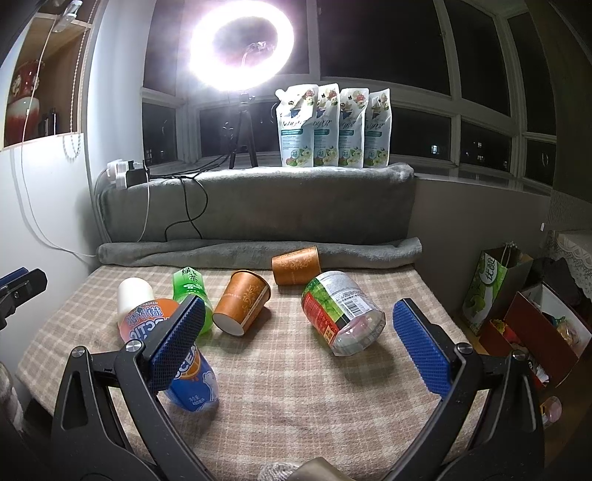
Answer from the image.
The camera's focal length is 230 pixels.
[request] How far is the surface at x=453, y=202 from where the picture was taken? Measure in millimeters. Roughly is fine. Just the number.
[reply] 456
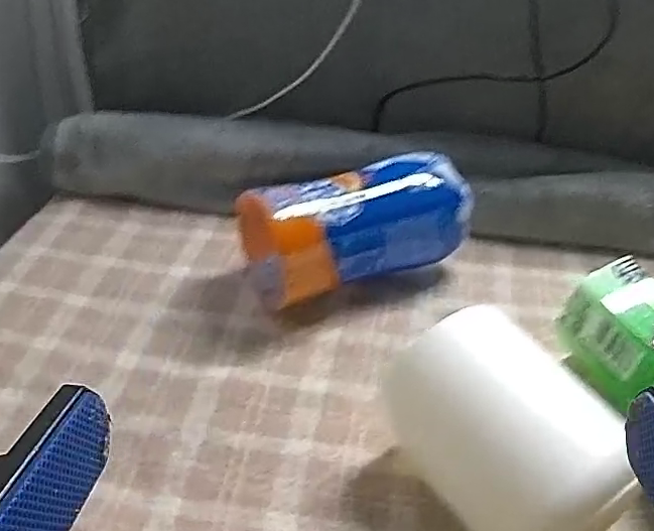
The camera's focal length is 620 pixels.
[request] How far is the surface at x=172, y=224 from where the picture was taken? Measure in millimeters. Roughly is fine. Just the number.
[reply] 395
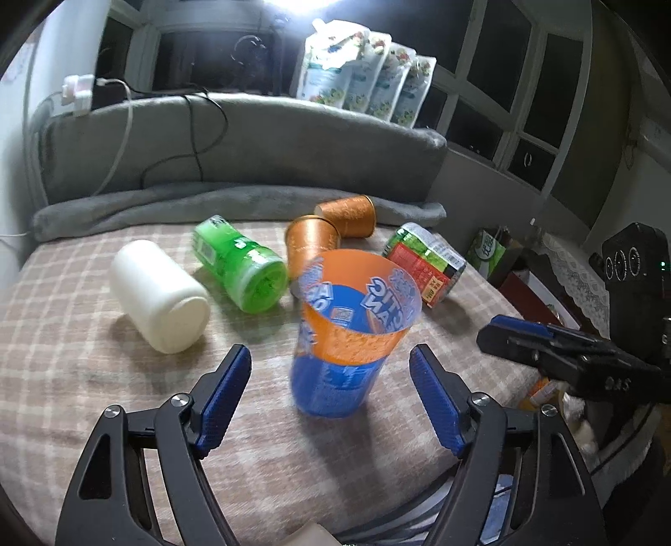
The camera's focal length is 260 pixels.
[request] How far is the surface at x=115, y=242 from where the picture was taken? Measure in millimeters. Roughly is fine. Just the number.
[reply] 274
